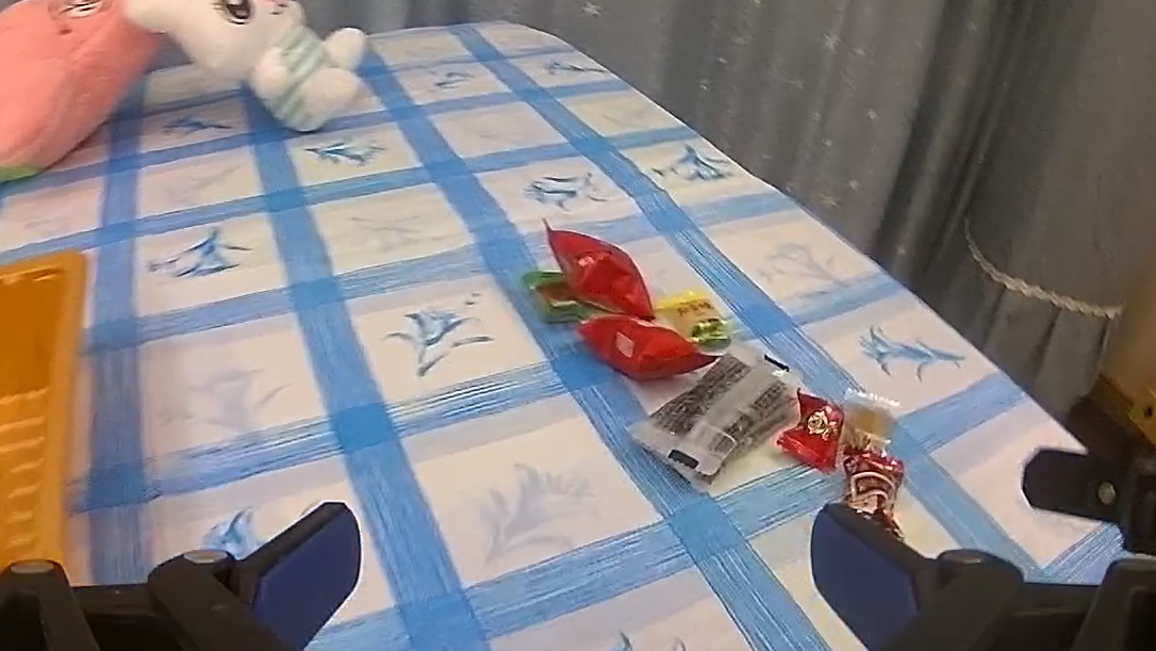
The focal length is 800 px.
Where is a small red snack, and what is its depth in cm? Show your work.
Location: (646, 351)
Endpoints: (579, 333), (701, 366)
Size in pixels = √((701 − 579)² + (366 − 333)²) = 126 px
Real size ≈ 6.3 cm
Depth = focal length × real size ÷ size in pixels = 800 × 6.3 ÷ 126 = 40.0 cm
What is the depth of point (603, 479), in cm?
34.4
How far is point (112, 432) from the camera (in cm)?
32.9
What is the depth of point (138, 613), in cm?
8.1
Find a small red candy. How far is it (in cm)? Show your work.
Location: (811, 442)
Endpoints: (802, 461), (830, 401)
Size in pixels = √((830 − 802)² + (461 − 401)²) = 66 px
Real size ≈ 3.1 cm
Depth = focal length × real size ÷ size in pixels = 800 × 3.1 ÷ 66 = 37.6 cm
